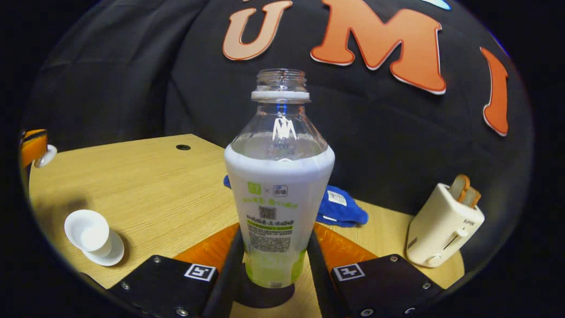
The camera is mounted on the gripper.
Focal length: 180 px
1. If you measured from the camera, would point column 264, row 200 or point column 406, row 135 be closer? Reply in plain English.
Point column 264, row 200 is the nearer one.
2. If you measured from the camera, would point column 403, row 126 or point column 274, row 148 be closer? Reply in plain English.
Point column 274, row 148 is the nearer one.
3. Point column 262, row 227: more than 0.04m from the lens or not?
Yes
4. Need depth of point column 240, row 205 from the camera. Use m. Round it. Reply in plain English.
Maybe 0.09m.
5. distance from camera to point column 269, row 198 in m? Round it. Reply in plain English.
I'd estimate 0.07m.
